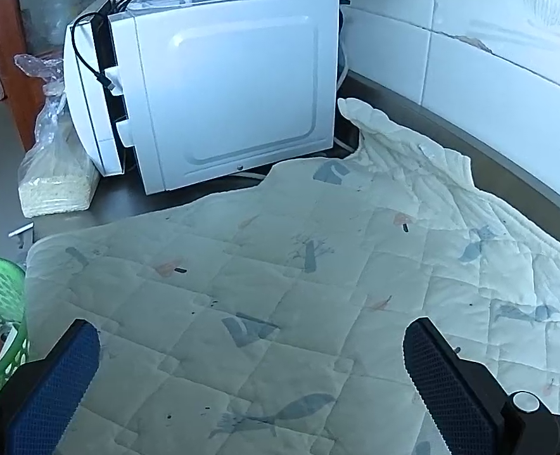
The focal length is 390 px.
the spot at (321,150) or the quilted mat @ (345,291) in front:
The quilted mat @ (345,291)
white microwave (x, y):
(225,87)
